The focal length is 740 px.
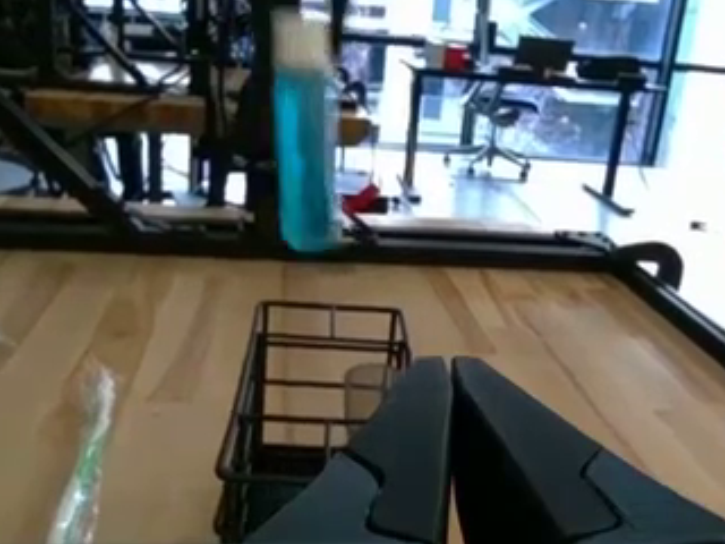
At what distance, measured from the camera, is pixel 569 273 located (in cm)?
75.9

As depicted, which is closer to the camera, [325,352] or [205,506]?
[205,506]

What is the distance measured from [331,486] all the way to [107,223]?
0.690m

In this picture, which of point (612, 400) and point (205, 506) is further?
point (612, 400)

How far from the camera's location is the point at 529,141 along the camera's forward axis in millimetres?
4380

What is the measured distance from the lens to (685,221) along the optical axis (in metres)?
3.852

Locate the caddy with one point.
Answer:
(313, 413)

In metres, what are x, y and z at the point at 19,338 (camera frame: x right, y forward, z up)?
(-0.243, 0.531, -0.047)

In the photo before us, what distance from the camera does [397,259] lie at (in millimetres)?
745

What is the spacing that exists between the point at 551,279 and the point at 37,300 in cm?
47.0

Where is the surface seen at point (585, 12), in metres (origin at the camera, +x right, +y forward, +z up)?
(1.345, 4.362, 1.560)

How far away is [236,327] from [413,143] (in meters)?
3.530

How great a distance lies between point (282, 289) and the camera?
26.10 inches

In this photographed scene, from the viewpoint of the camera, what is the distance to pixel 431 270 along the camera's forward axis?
2.394 feet

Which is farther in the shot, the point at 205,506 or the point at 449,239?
the point at 449,239

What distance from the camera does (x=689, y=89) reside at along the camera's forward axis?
177.35 inches

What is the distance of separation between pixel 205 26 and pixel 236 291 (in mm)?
1205

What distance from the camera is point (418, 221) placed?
2.737ft
